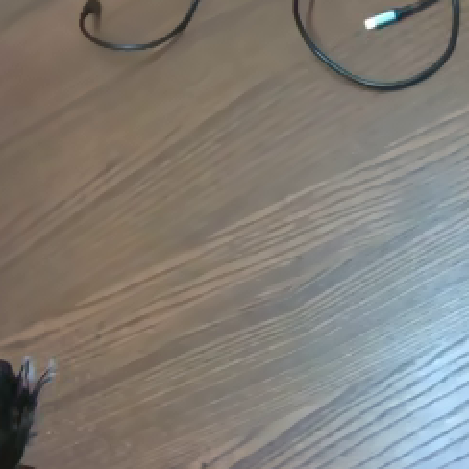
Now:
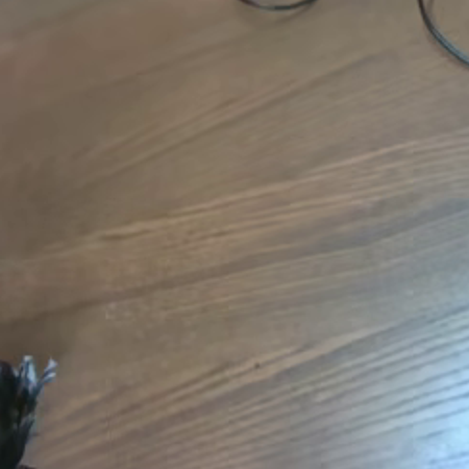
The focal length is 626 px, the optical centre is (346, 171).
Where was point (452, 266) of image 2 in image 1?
[388, 318]
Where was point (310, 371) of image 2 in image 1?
[262, 462]
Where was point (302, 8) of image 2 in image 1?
[170, 41]
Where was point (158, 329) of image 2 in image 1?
[89, 443]
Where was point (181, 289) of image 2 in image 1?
[104, 392]
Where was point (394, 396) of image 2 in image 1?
out of view
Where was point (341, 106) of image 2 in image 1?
[236, 152]
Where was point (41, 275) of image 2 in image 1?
out of view
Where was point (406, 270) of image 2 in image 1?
[341, 330]
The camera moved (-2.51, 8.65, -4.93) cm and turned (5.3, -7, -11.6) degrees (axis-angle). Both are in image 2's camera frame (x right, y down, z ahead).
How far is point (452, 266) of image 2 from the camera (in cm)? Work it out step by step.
Match in image 1: (388, 318)
Lens distortion: small
With the camera's turn undone = (388, 318) rotated by (-5.3, 7, 11.6) degrees = (430, 396)
Disparity in y = 396 - 266 = 130 px
Pixels from centre = 396 - 171 = 225 px
Depth = (focal length · move down - pixels from centre · move ahead) / disparity = (626 · 8.65 - 225 · (-4.93)) / 130 = (5414.9 - (-1109.25)) / 130 = 6524.15 / 130 = 50.2 cm
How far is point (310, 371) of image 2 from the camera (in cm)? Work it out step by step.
Match in image 1: (262, 462)
Lens distortion: small
With the camera's turn undone = (262, 462) rotated by (-5.3, 7, 11.6) degrees = (272, 514)
Disparity in y = 514 - 371 = 143 px
Pixels from centre = 514 - 171 = 343 px
Depth = (focal length · move down - pixels from centre · move ahead) / disparity = (626 · 8.65 - 343 · (-4.93)) / 143 = (5414.9 - (-1690.99)) / 143 = 7105.89 / 143 = 49.7 cm
